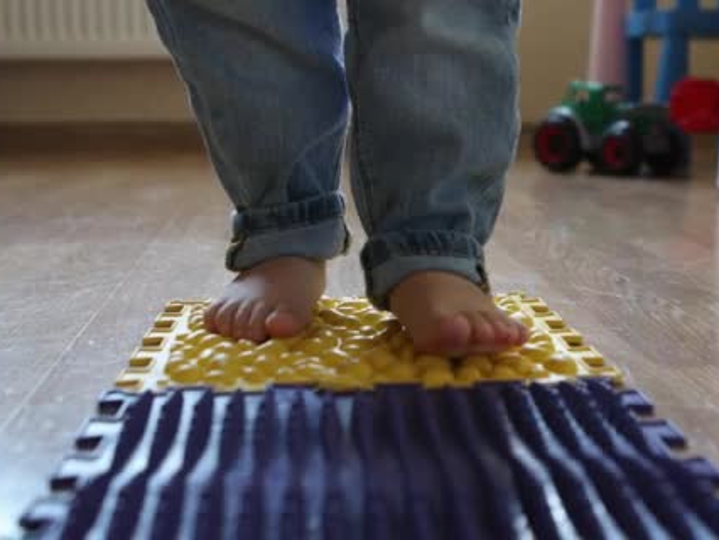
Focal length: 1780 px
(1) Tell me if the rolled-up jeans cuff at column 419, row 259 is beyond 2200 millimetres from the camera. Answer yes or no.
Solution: No
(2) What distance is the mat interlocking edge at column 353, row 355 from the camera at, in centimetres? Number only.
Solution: 100.4
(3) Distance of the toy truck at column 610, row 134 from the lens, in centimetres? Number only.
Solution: 221.5
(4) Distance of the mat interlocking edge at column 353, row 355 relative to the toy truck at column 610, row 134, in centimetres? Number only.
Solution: 125.4
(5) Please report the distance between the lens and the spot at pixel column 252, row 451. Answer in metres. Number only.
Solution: 0.859
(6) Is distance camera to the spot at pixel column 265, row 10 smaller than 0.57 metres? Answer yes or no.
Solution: No
